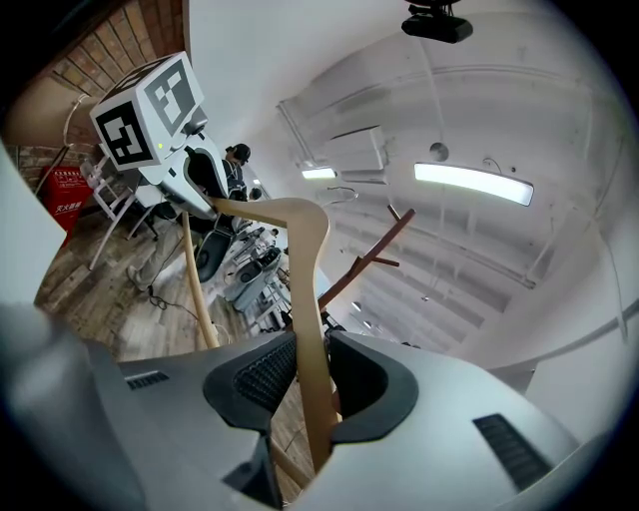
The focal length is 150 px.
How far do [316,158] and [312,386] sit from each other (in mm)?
3218

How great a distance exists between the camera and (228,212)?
160mm

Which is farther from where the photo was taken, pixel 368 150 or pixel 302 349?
pixel 368 150

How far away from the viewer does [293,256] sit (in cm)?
12.6

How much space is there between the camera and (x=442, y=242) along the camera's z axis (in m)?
2.252

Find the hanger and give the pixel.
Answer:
(305, 289)

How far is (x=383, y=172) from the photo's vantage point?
166.3cm

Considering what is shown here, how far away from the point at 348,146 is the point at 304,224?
2105mm

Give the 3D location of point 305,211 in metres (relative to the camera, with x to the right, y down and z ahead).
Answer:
(-0.014, -0.043, 0.143)

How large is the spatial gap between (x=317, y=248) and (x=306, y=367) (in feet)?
0.309

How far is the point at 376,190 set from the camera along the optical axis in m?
2.718

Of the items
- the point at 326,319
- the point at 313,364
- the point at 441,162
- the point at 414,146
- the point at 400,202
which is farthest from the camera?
the point at 326,319

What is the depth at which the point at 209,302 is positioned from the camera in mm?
1834

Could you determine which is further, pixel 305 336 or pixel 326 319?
pixel 326 319

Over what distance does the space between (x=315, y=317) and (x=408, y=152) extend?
7.880 feet

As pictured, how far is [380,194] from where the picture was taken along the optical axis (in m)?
2.717

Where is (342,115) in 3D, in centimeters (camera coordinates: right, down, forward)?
(37.3, -216.7, 182.3)

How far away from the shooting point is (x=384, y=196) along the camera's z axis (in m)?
2.676
